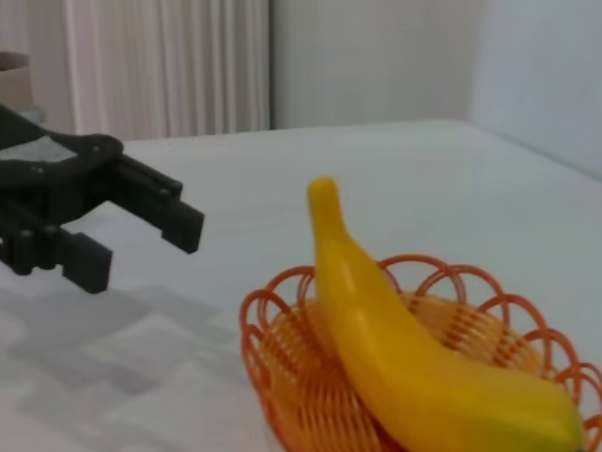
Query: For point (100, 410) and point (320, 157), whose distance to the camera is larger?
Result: Point (320, 157).
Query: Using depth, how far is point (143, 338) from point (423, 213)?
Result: 9.9 inches.
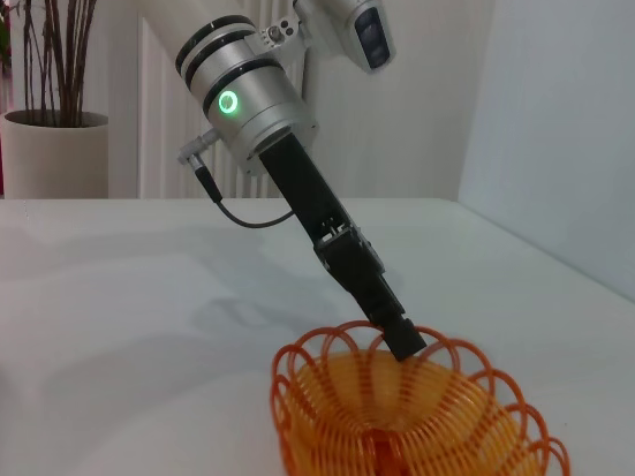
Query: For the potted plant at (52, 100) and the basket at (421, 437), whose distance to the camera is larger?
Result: The potted plant.
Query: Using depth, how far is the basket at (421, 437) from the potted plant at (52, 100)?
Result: 90.8 inches.
